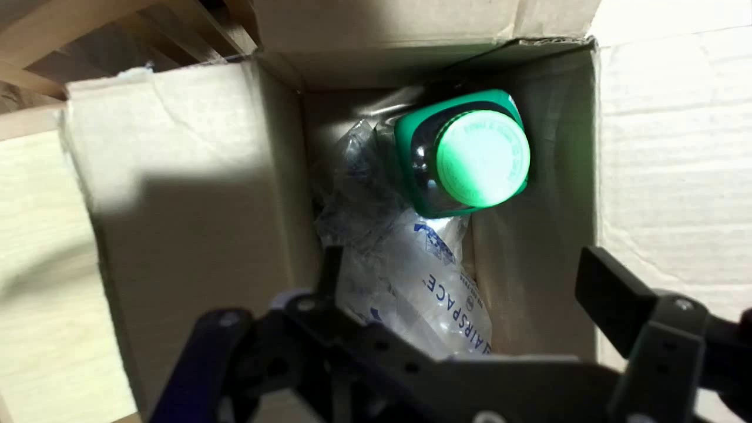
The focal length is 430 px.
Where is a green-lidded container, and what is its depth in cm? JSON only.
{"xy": [460, 140], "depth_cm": 22.8}
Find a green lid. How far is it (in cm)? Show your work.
Position in the image: (484, 148)
Edges: (483, 110), (483, 207)
Size in pixels = 207 - 110 = 97 px
Real size ~ 5.1 cm
Depth = focal length * real size / size in pixels = 430 * 5.1 / 97 = 22.6 cm
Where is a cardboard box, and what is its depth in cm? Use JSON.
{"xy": [189, 138], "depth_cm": 20.9}
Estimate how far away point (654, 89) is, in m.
0.210
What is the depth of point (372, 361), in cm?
8.7
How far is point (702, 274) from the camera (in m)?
0.228
